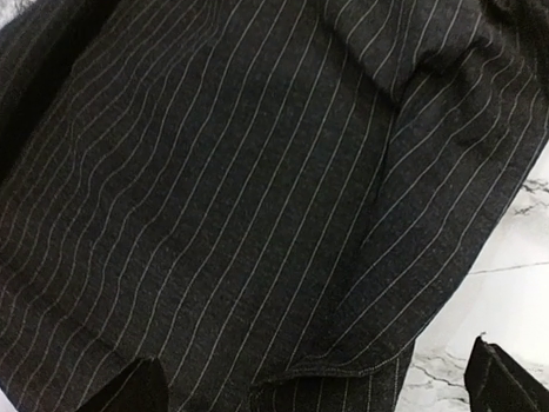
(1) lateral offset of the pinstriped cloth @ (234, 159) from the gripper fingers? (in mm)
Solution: Left 37 millimeters.
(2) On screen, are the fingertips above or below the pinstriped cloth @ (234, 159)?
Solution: Below.
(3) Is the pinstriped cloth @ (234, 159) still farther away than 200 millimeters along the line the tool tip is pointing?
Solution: No.
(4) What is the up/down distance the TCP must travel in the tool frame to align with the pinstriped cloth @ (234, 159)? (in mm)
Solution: Up 5 millimeters.
